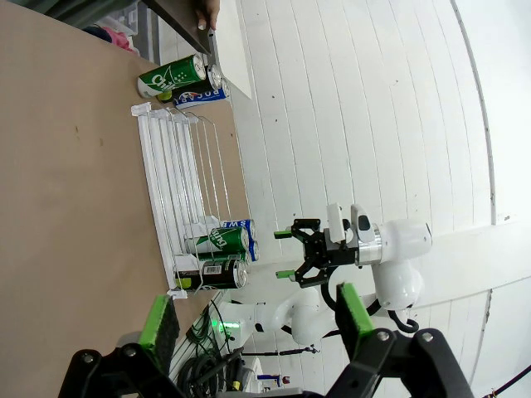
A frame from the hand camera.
Question: In the real world, how long is the green can at (231, 240)?
Answer: About 14 cm.

Question: Can the hand, opened 3 cm, get around the green can at (231, 240)?
Answer: Nope.

